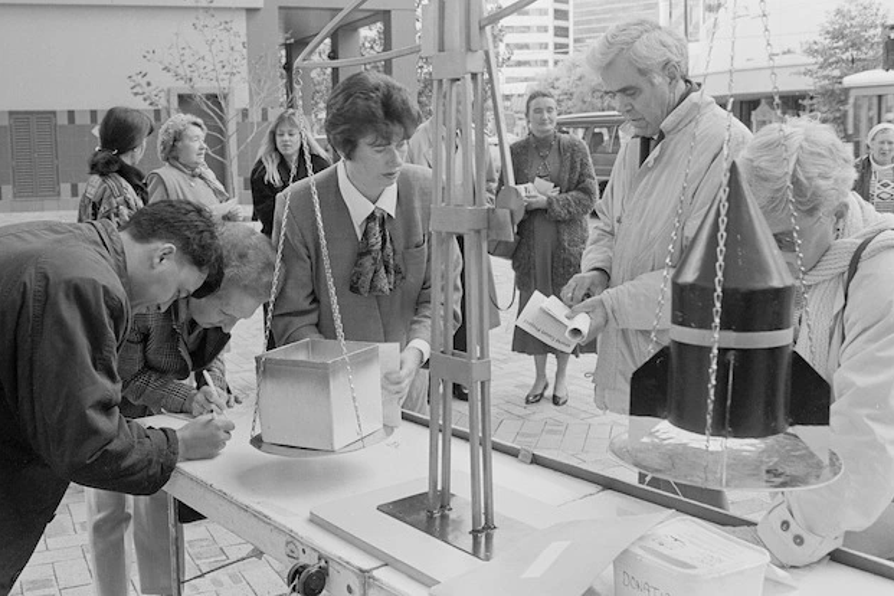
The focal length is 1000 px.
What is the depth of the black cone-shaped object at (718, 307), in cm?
105.7
